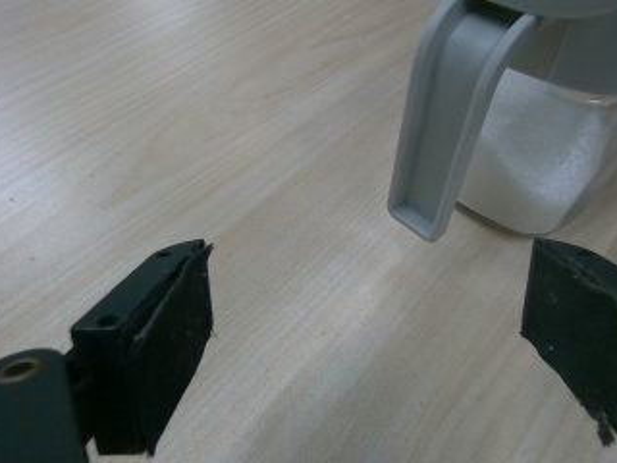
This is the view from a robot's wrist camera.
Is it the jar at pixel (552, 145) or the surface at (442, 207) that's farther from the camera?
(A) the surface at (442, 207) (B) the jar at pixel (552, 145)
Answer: B
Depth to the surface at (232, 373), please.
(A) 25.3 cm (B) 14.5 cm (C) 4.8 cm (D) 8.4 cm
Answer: B
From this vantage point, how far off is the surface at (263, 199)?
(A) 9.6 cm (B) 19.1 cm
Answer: B
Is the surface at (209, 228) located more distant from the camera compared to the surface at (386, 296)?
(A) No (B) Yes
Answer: B
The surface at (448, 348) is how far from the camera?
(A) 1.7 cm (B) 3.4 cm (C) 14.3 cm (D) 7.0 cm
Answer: C
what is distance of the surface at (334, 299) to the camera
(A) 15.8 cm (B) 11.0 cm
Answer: A
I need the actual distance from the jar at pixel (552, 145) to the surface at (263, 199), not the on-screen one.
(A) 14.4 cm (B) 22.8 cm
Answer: A
